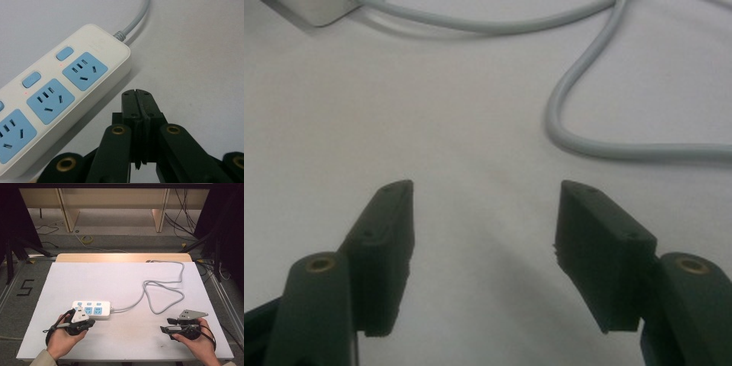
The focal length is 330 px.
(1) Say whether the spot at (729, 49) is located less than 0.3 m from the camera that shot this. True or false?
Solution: true
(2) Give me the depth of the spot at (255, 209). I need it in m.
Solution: 0.160 m
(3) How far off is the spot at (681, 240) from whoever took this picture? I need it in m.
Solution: 0.147 m
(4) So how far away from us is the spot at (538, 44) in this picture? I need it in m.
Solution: 0.216 m
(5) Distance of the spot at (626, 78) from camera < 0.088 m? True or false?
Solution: false
